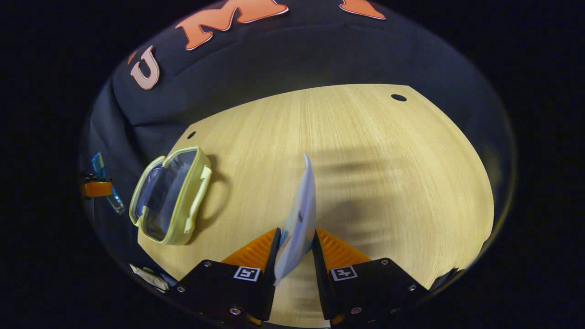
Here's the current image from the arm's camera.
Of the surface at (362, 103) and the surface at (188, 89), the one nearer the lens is the surface at (362, 103).
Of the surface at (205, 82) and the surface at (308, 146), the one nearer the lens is the surface at (308, 146).
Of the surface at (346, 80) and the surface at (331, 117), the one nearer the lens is the surface at (331, 117).
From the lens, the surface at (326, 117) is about 34 centimeters away.
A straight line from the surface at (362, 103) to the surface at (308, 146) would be 23 centimeters long.
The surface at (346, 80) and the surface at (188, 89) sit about 62 centimeters from each other.
